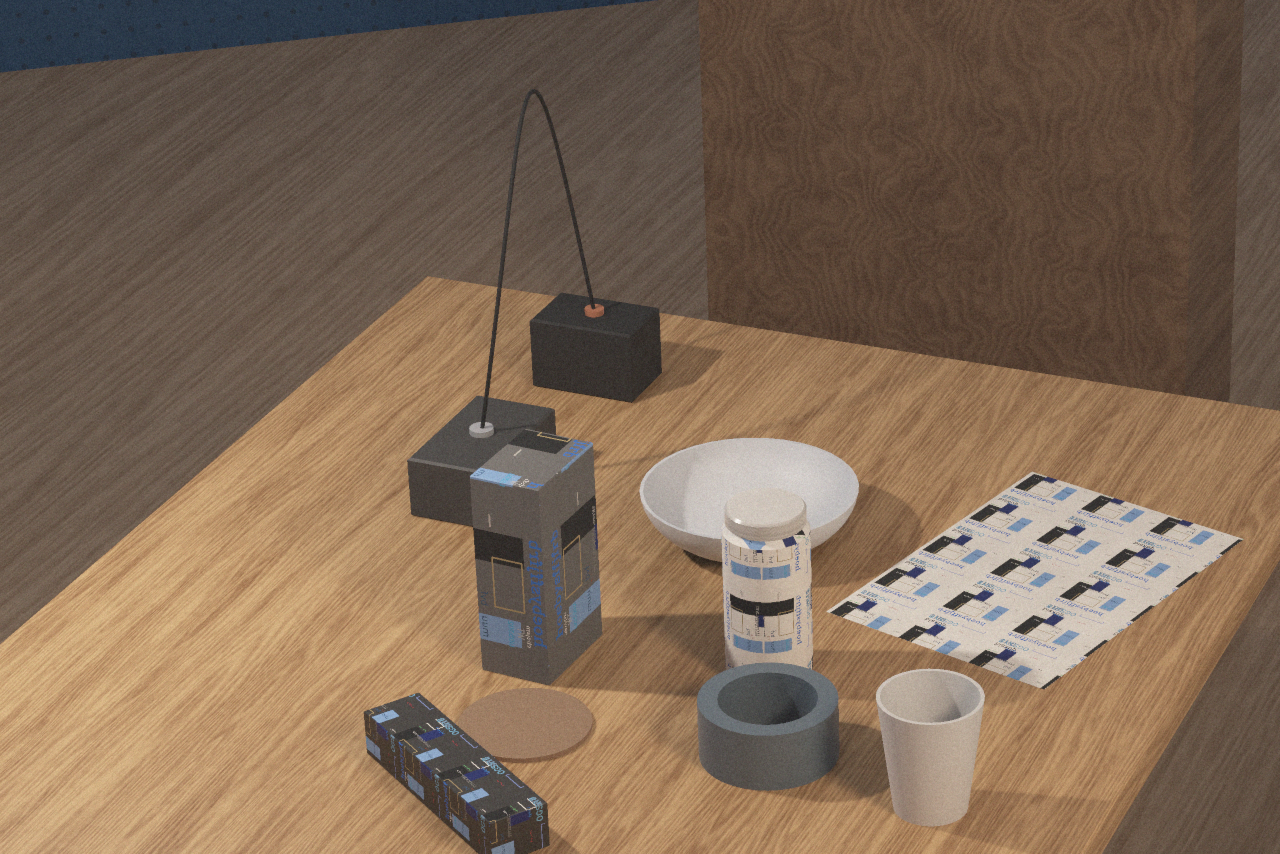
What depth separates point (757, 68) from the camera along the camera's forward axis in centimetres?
422.1

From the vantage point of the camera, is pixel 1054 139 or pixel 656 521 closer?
pixel 656 521

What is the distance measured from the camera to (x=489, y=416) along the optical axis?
3255mm

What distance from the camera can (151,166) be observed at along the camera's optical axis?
5.545 meters

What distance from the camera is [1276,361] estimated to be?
4.828 metres

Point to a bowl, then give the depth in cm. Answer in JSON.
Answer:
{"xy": [734, 467], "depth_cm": 321.7}

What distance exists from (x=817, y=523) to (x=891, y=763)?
44.7 cm

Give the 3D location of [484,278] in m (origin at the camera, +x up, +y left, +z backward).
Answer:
(0.203, 0.212, -5.147)

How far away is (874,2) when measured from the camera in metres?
4.124

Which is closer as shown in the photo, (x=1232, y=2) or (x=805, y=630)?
(x=805, y=630)

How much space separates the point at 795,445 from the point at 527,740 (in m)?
0.454

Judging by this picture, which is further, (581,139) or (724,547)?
(581,139)

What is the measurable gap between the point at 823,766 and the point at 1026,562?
14.39 inches

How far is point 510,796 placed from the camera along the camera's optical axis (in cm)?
274.4

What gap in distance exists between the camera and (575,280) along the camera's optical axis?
16.832ft

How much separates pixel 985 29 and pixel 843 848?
1551 mm

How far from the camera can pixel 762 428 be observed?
10.954 feet

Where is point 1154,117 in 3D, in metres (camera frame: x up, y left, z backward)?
(0.332, -0.552, -4.043)

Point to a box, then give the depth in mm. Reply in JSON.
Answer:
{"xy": [536, 556], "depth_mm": 2906}
